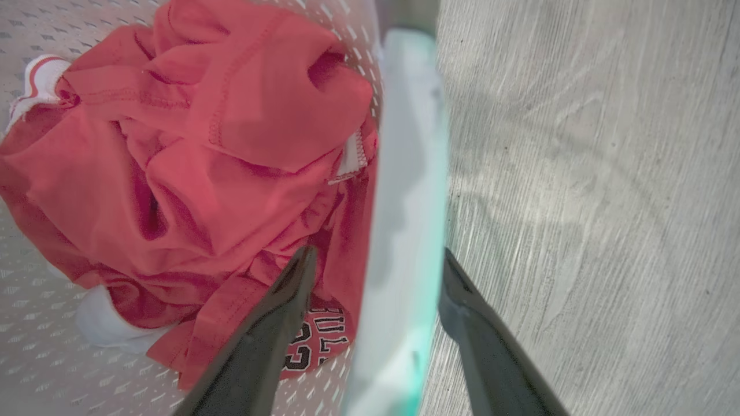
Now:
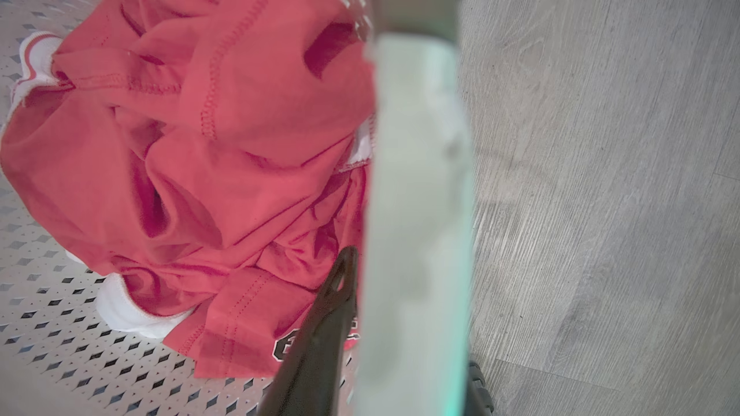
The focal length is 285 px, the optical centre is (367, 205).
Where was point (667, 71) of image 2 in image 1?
out of view
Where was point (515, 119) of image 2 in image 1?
[552, 246]
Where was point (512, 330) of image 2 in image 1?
out of view
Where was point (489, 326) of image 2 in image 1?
out of view
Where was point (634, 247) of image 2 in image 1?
out of view
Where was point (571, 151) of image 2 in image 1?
[658, 298]
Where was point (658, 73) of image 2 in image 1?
out of view
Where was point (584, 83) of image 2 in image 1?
[684, 175]
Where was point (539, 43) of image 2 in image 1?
[594, 103]
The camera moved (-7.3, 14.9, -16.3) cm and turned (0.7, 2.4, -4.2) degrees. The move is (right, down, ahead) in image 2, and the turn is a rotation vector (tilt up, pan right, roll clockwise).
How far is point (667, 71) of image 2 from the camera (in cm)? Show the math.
Match in image 1: out of view, so can't triangulate
Depth by eye ≈ 32.5 cm
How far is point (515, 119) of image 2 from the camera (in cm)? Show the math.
Match in image 1: (552, 246)
Lens distortion: small
With the camera's turn undone = (552, 246) rotated by (-0.7, -2.4, 4.2) degrees = (532, 261)
Disparity in y = 261 − 119 = 142 px
Pixels from centre = 261 − 205 = 56 px
Depth = (focal length × move down − pixels from centre × move ahead) ÷ disparity = (285 × 14.9 − 56 × (-16.3)) ÷ 142 = (4246.5 − (-912.8)) ÷ 142 = 5159.3 ÷ 142 = 36.3 cm
